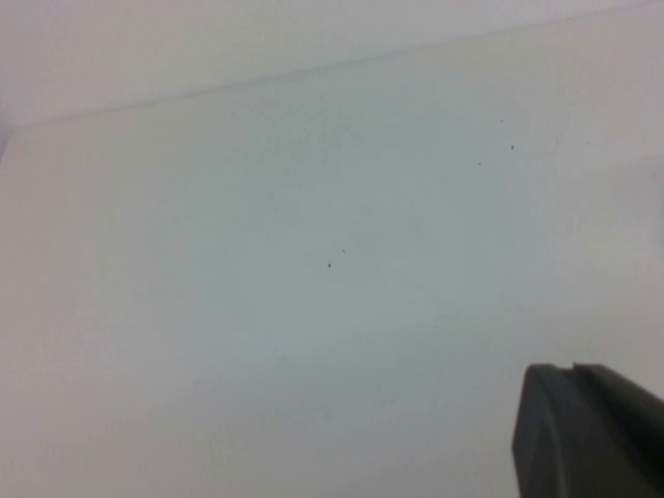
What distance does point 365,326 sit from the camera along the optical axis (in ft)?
1.122

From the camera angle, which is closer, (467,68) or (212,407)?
(212,407)

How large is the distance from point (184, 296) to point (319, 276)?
8.3 centimetres

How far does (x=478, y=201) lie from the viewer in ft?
1.333

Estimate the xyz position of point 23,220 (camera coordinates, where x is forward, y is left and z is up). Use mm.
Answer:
(473, 231, 26)

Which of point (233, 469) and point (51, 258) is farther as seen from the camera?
point (51, 258)

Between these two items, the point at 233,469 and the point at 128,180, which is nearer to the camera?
the point at 233,469

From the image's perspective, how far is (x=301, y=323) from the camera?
1.154 ft

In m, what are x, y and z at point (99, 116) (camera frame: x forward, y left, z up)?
(0.582, 0.215, 0.127)

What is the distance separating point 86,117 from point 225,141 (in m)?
0.155

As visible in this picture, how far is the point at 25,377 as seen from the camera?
354 mm

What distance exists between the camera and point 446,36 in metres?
0.581

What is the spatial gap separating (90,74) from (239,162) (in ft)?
0.553

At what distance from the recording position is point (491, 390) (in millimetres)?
300

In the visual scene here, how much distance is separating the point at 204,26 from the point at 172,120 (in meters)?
0.084

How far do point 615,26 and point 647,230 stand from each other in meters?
0.281

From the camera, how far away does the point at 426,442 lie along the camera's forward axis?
0.935 ft

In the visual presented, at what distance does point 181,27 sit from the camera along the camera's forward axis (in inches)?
20.86

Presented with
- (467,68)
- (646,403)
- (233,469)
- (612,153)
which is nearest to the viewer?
(646,403)

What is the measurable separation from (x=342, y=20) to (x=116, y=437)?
1.297 feet

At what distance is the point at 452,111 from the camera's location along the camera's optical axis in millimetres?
496

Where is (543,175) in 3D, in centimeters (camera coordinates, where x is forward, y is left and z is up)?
(41.5, -13.6, 5.2)

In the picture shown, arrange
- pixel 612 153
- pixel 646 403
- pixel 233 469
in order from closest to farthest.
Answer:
1. pixel 646 403
2. pixel 233 469
3. pixel 612 153
